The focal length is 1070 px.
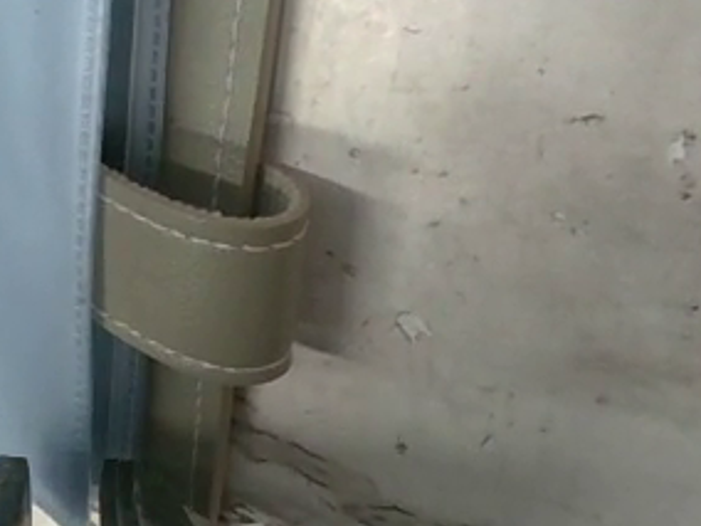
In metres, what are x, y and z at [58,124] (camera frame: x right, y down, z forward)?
(-0.034, -0.016, 0.122)

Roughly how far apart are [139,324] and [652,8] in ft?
0.20

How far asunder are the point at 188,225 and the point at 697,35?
2.02 inches

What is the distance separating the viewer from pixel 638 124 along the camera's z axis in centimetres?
10.9

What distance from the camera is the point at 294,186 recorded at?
12.2 cm

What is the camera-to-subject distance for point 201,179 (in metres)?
0.13

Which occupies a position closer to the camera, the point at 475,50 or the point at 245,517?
the point at 475,50

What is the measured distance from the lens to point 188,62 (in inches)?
4.77

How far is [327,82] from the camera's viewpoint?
0.12 metres

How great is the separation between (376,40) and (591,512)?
0.06 metres

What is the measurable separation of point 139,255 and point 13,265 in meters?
0.02

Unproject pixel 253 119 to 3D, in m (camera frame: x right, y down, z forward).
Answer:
(-0.011, -0.016, 0.121)

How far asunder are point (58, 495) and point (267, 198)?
0.06 metres

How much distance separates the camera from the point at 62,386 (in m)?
0.14

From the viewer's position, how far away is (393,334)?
12.9 centimetres

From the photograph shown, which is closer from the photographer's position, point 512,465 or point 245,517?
point 512,465

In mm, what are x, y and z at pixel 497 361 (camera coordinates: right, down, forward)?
(16, 11, 126)

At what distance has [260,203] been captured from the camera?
0.13m

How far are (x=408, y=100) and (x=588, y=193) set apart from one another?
20 mm

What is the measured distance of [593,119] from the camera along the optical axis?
110 mm
